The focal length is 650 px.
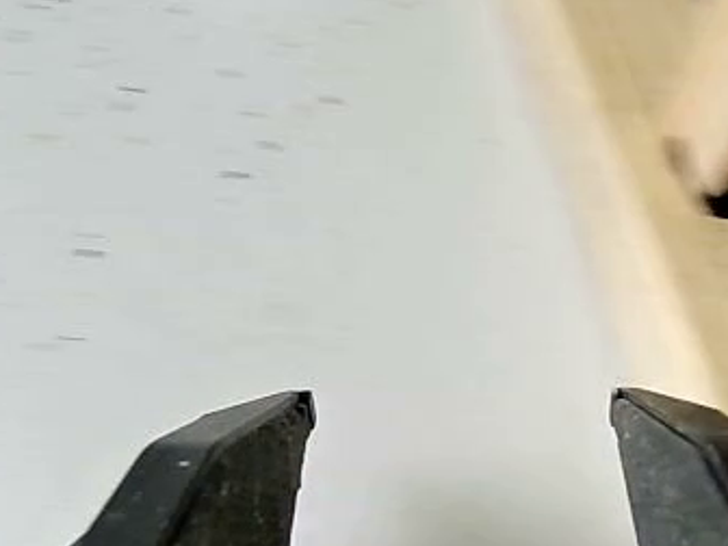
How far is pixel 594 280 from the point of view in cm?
12.9

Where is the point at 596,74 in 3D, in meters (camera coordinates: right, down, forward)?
(0.050, -0.042, 0.143)

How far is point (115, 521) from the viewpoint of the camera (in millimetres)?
63

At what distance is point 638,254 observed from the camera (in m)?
0.12

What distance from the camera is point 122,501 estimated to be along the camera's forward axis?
0.214ft

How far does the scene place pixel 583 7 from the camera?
0.16 m

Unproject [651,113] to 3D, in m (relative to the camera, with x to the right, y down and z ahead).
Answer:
(0.059, -0.033, 0.135)

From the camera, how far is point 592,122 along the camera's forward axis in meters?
0.14

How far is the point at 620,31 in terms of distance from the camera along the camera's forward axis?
6.01 inches

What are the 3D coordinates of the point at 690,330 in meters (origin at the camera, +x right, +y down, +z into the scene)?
(0.053, 0.009, 0.102)

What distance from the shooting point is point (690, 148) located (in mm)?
121

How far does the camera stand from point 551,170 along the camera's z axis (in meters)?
0.15
